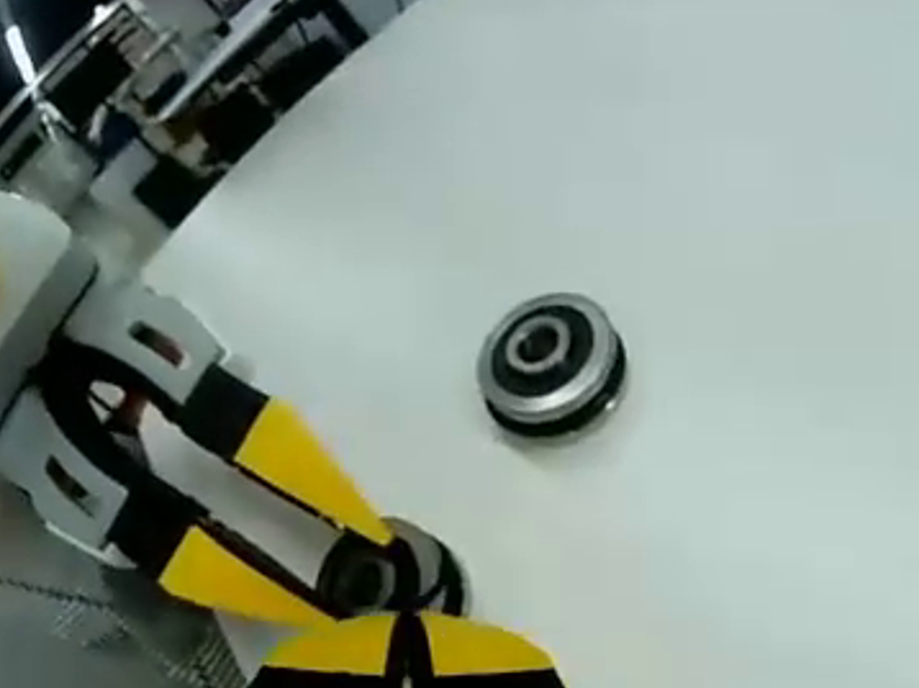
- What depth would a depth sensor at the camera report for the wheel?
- 142 millimeters
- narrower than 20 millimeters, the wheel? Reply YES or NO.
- NO
